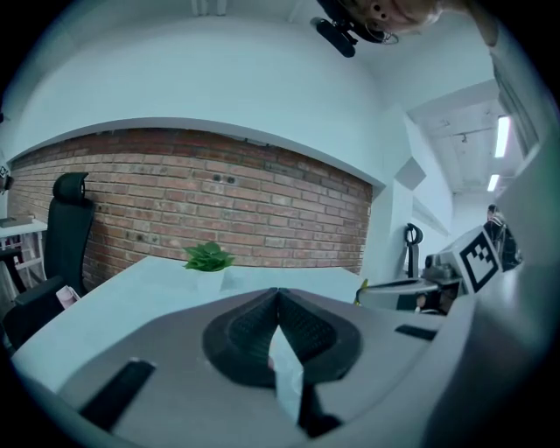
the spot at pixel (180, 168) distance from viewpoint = 537 mm
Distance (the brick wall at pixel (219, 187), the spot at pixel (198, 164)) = 162 mm
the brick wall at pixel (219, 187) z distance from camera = 609 mm
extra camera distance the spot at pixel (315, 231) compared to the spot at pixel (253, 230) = 122 mm
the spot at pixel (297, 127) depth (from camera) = 573 mm
